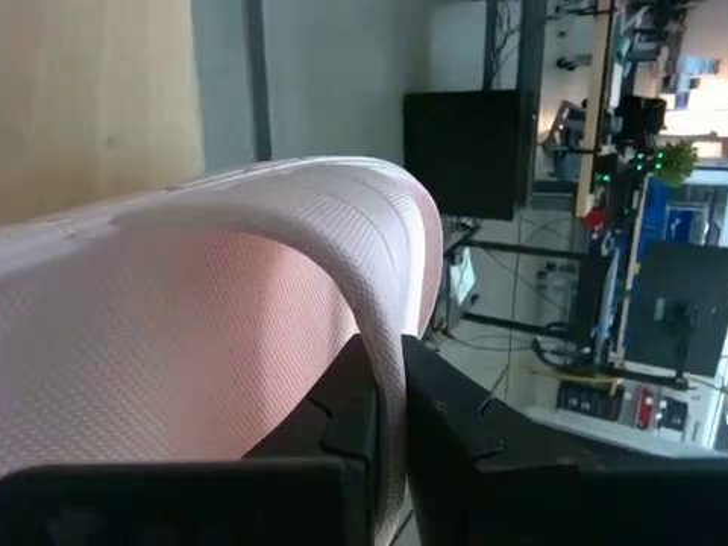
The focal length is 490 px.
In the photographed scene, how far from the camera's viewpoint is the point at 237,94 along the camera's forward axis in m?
1.48

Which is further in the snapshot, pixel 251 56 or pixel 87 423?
pixel 251 56

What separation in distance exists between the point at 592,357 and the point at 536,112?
4.218 feet

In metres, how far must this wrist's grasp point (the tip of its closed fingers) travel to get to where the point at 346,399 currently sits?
0.04

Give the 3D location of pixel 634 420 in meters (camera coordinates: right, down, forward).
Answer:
(2.556, 1.397, 4.747)

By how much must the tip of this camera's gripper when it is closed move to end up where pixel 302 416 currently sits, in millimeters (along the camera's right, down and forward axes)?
(-16, 2, -41)

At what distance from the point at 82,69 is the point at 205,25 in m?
1.41

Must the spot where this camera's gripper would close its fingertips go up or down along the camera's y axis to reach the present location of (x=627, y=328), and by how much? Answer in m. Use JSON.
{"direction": "down", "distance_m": 0.267}

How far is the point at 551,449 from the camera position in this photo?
62 mm

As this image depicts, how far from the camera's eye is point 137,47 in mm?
150

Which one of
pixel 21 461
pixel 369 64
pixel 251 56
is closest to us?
pixel 21 461

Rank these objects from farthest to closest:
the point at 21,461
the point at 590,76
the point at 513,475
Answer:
the point at 590,76 → the point at 21,461 → the point at 513,475

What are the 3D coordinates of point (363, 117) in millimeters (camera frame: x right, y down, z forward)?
(-4, -649, 2067)

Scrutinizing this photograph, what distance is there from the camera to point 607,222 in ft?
8.80

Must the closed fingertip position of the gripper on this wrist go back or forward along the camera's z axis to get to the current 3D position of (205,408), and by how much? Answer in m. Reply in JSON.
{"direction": "forward", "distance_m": 0.037}

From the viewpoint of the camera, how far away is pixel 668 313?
2472 millimetres

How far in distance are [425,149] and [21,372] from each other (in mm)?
2357

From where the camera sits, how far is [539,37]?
90.13 inches

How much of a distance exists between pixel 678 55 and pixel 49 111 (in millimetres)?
5385

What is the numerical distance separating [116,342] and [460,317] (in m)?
3.41

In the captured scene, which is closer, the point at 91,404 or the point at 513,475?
the point at 513,475

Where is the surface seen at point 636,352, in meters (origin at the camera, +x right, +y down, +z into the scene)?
(1.389, 0.406, 2.566)

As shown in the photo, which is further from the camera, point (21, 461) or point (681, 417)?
point (681, 417)

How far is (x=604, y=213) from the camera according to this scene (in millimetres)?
2650

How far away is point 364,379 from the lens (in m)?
0.08

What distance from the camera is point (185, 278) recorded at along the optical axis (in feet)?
0.46

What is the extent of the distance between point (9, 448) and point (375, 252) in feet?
0.32
